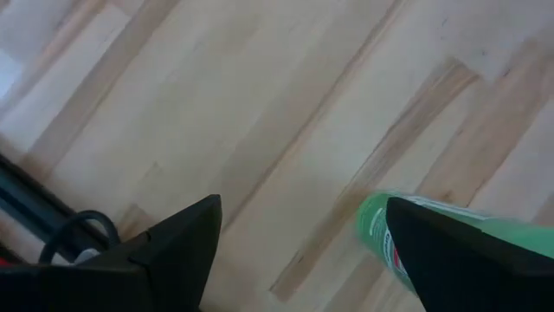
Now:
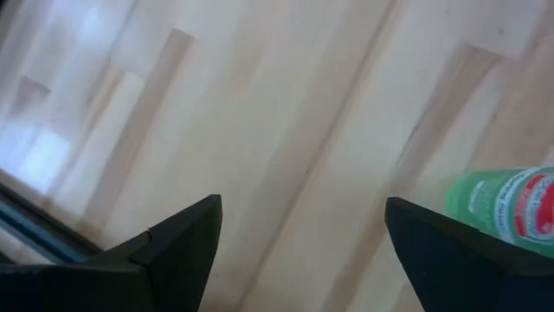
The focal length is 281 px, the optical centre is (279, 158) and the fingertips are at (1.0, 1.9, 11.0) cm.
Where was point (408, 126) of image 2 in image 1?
[383, 128]
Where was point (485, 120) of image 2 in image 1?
[451, 135]
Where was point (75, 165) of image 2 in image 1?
[27, 94]
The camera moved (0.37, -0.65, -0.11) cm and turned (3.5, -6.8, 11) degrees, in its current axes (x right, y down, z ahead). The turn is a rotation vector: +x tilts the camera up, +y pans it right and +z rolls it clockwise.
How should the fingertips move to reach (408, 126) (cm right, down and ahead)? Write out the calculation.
Match in image 1: (383, 128)
Lens distortion: small
With the camera's turn undone = (383, 128) rotated by (-3.5, 6.8, -11) degrees = (415, 121)
Parallax in x = 415 - 408 = 7 px, too small to triangulate
Depth by eye ≈ 20.8 cm
Right of the camera = (x - centre x) · depth / focal length = (408 - 279) · 20.8 / 281 = 9.5 cm
Down from the camera = (y - centre y) · depth / focal length = (126 - 158) · 20.8 / 281 = -2.4 cm
Offset = (right, down, depth) - fingertips = (9.5, -2.4, 20.8) - (1.0, 1.9, 11.0) = (8.5, -4.3, 9.8) cm
Is that point where the fingertips would close? no
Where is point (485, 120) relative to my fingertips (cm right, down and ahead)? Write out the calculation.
Match in image 1: (451, 135)
Lens distortion: small
With the camera's turn undone = (451, 135) rotated by (-3.5, 6.8, -11) degrees = (492, 113)
Parallax in x = 492 - 485 = 7 px, too small to triangulate
Depth by eye ≈ 19.9 cm
Right of the camera ≈ 14.8 cm
Down from the camera ≈ -2.7 cm
Offset = (right, down, depth) - fingertips = (14.8, -2.7, 19.9) - (1.0, 1.9, 11.0) = (13.8, -4.6, 8.9) cm
Is that point where the fingertips would close? no
